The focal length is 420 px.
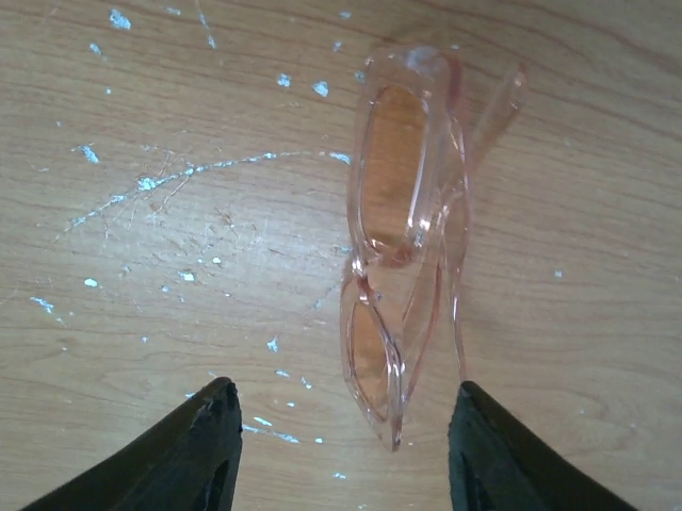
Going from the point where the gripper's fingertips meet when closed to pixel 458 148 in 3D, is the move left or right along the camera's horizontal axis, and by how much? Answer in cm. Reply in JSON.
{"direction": "right", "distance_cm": 3.9}

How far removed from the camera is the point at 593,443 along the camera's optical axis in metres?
0.22

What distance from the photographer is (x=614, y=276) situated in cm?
16.9

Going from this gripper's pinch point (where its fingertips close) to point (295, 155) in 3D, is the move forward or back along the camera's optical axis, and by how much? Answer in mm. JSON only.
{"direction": "forward", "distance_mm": 50}

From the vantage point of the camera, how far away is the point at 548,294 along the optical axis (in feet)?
0.57

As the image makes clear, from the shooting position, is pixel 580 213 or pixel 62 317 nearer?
pixel 580 213

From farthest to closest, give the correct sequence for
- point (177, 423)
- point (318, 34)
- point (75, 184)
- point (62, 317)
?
point (62, 317), point (75, 184), point (318, 34), point (177, 423)

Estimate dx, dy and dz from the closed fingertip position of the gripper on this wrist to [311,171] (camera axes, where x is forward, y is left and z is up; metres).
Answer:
(0.053, 0.012, 0.062)

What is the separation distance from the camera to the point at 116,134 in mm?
143

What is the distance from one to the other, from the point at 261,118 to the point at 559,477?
127 millimetres

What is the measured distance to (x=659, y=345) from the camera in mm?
186

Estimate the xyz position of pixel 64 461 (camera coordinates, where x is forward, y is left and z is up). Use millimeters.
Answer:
(227, 152, -115)

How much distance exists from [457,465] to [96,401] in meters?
0.19

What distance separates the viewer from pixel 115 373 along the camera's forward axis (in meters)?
0.20

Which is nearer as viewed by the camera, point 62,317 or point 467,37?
point 467,37

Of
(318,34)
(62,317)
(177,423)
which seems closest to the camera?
(177,423)

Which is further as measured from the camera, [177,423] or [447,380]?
[447,380]

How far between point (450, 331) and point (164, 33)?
155mm

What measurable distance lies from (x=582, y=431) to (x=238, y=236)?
0.20m

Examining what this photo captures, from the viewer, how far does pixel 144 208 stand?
15.6 centimetres

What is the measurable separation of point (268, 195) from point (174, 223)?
0.126 ft

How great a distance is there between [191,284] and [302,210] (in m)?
0.06

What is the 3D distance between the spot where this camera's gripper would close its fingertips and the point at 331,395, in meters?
0.11

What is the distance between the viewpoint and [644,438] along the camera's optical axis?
21.6 cm

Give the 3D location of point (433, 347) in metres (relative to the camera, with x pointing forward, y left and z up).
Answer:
(0.187, -0.041, -0.042)

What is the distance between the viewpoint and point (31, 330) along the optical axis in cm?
18.4

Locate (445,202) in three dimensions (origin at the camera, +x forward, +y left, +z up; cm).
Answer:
(15.4, -3.9, 1.9)
